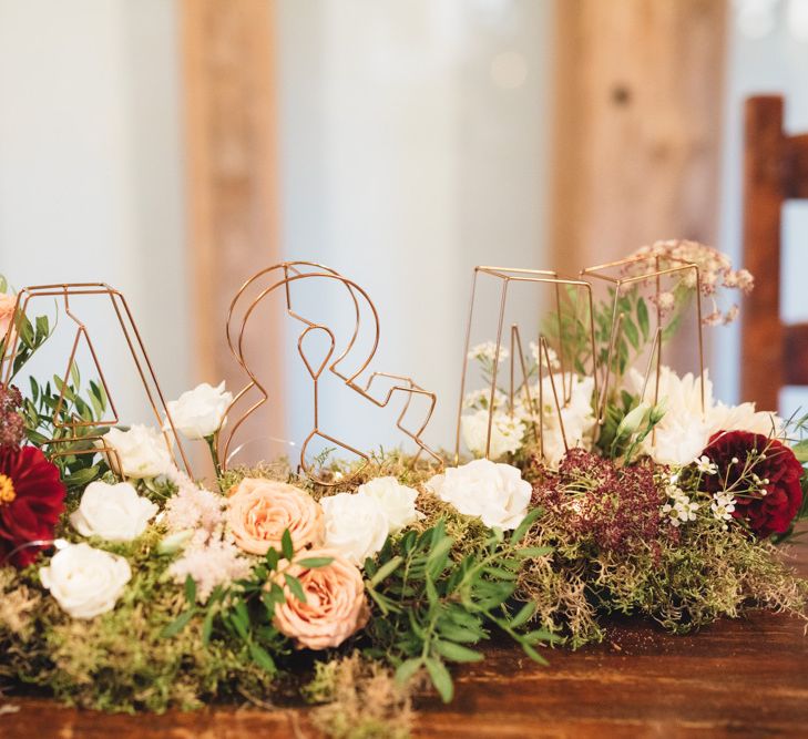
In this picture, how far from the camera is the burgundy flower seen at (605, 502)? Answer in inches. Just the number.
30.2
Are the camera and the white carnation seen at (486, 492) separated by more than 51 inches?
no
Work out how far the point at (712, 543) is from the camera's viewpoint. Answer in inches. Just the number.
31.0
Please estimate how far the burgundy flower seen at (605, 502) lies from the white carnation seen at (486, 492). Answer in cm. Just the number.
7.7
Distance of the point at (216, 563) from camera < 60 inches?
yes
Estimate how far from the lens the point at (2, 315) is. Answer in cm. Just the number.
77.1
